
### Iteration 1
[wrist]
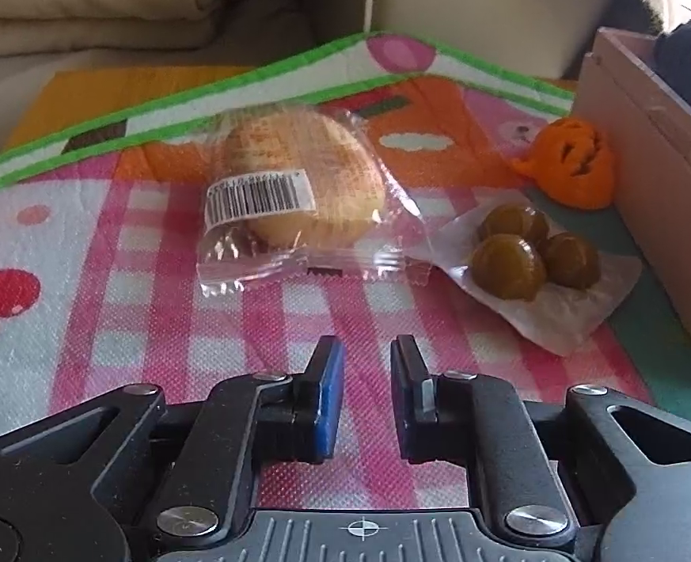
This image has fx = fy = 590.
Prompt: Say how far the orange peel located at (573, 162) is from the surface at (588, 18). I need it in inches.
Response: 8.0 inches


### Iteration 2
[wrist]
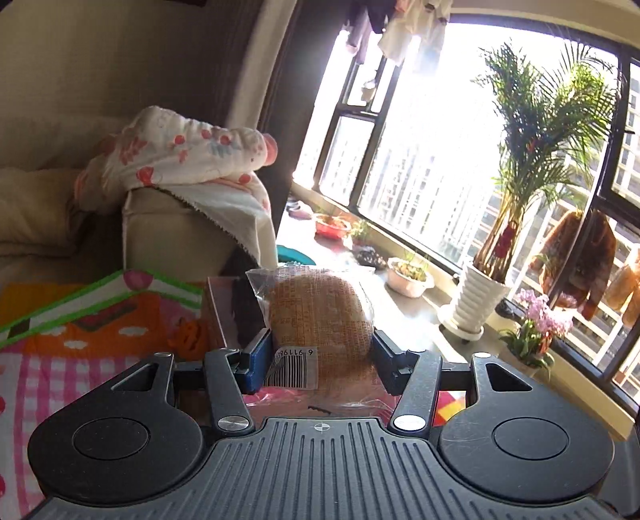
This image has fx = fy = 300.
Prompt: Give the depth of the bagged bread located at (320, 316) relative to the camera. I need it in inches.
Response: 4.9 inches

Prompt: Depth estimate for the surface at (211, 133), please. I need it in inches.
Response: 19.2 inches

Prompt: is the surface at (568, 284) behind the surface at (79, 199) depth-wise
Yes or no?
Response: yes

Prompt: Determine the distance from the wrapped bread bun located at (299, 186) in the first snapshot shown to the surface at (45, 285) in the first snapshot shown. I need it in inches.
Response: 3.8 inches


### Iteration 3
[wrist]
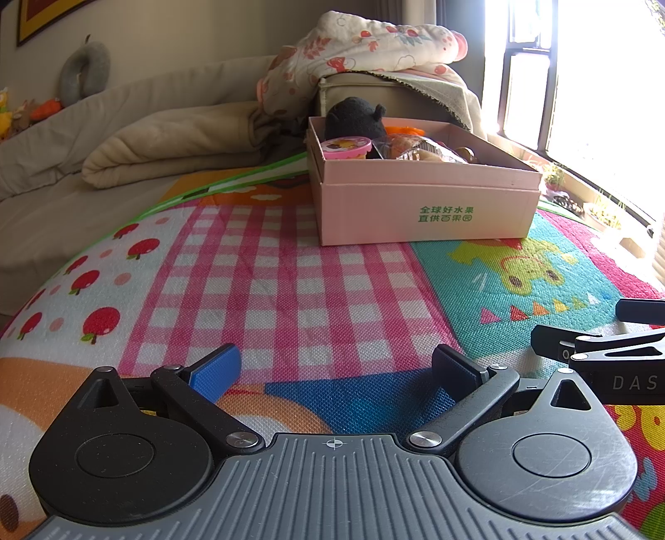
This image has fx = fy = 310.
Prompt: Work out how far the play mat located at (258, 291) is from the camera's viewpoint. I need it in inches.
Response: 7.6 inches

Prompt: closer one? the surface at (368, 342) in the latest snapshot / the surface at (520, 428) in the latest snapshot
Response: the surface at (520, 428) in the latest snapshot

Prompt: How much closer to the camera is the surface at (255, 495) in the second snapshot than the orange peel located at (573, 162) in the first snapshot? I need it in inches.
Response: 8.6 inches

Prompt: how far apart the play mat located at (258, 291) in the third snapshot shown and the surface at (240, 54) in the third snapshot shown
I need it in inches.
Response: 45.9 inches

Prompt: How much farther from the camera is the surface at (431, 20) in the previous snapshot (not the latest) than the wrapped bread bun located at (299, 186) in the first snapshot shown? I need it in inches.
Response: 48.8 inches

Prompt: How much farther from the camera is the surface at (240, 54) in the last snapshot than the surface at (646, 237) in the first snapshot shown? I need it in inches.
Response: 27.3 inches

